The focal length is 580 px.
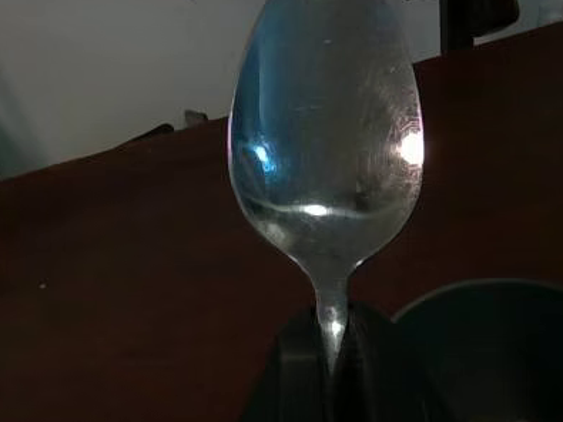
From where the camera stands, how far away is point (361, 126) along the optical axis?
0.409ft

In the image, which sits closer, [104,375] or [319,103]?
[319,103]

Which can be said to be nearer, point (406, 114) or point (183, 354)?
point (406, 114)

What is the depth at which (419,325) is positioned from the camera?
0.737 ft

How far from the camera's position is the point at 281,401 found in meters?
0.08

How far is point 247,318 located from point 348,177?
0.21 m

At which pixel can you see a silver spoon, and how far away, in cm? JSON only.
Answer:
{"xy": [325, 114], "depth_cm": 12.5}

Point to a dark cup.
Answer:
(543, 405)

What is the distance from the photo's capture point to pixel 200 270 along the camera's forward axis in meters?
0.37

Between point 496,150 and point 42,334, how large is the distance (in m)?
0.32

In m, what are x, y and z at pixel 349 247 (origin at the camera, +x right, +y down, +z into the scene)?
(0.014, 0.007, 0.120)

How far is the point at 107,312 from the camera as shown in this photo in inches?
13.78

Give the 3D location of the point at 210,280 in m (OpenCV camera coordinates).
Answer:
(-0.044, 0.043, 0.357)

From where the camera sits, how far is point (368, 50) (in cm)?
12.9

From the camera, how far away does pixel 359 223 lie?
121mm

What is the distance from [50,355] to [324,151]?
0.27 meters

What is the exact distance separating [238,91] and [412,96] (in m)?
0.04

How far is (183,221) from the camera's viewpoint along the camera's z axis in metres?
0.41

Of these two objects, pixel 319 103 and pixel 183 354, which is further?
pixel 183 354
